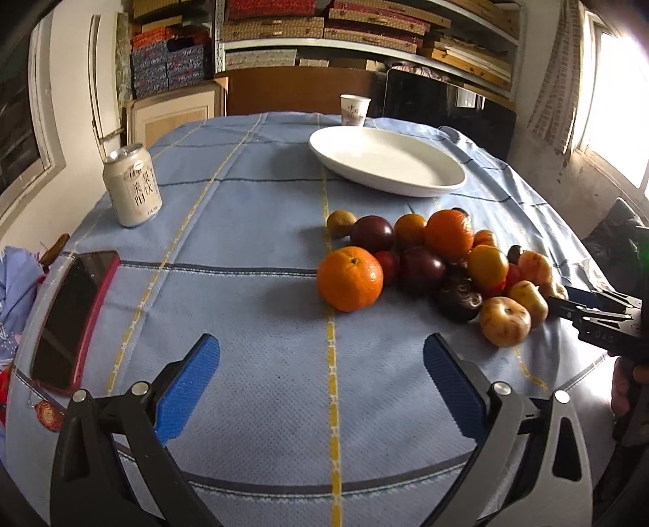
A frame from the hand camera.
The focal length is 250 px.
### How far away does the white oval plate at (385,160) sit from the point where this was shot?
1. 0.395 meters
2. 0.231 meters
1. 0.395 meters

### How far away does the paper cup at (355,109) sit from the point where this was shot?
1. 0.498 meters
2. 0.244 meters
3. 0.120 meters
1. 0.498 meters

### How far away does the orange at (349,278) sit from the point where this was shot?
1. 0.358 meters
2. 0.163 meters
2. 0.163 meters

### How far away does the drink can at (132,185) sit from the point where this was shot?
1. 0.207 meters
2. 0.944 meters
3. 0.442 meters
1. 0.207 meters

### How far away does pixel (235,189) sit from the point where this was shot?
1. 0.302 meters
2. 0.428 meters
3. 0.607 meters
1. 0.302 meters

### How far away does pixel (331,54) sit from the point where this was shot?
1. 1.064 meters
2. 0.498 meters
1. 1.064 meters

